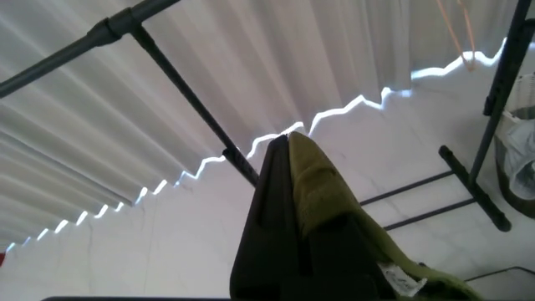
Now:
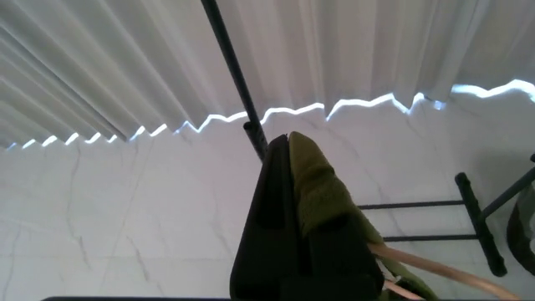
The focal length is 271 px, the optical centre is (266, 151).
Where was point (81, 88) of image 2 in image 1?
[81, 167]
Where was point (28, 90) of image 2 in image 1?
[34, 182]
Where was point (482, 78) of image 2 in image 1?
[434, 59]
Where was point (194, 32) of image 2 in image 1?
[169, 90]
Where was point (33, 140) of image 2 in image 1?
[46, 229]
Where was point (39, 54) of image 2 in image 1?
[39, 147]
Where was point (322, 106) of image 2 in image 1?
[301, 124]
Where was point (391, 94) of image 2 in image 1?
[361, 96]
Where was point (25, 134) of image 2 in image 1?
[38, 225]
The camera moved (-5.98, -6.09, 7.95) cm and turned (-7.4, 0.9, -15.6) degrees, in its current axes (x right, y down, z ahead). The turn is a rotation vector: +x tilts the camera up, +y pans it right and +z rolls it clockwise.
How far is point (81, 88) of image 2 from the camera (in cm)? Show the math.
In image 1: (81, 167)
Lens distortion: small
Corrected for the turn = (81, 167) rotated by (7.4, -0.9, 15.6) degrees = (80, 80)
Disparity in y = 80 − 88 = -8 px, too small to triangulate
Depth ≈ 147.3 cm
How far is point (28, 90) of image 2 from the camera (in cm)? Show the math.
In image 1: (34, 182)
Lens distortion: small
Corrected for the turn = (34, 182) rotated by (7.4, -0.9, 15.6) degrees = (29, 82)
Disparity in y = 82 − 90 = -8 px, too small to triangulate
Depth ≈ 152.5 cm
